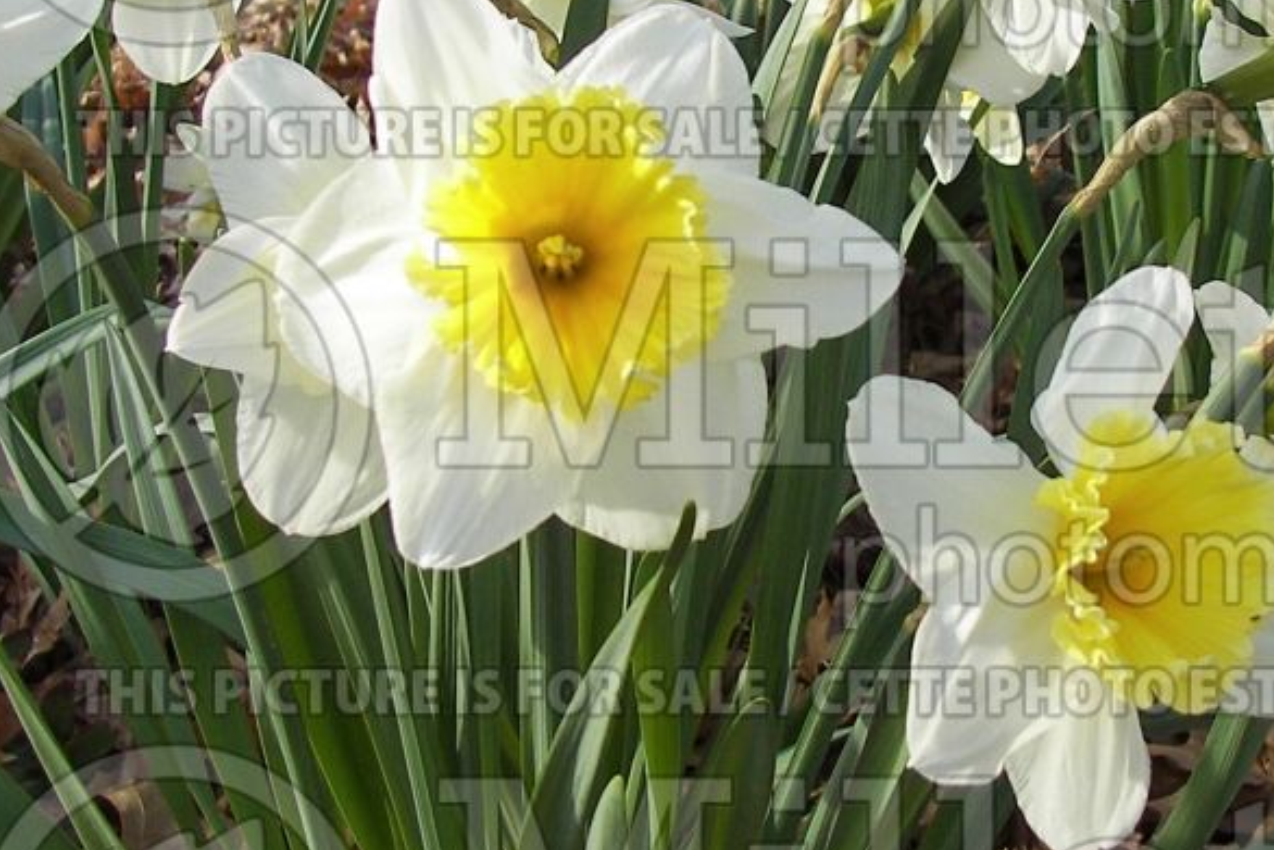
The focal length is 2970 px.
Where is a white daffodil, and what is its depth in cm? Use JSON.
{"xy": [561, 277], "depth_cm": 44.3}
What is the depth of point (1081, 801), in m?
0.467
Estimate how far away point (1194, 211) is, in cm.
84.0
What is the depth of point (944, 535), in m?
0.460
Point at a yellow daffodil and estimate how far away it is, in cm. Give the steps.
Position in the image: (1090, 572)
Endpoints: (1081, 311), (1138, 820)
Size in pixels = √((1138 − 1081)² + (820 − 311)²) = 512 px
Physical size ≈ 8.0 cm
Distance = focal length × physical size ÷ size in pixels = 2970 × 8.0 ÷ 512 = 46.4 cm
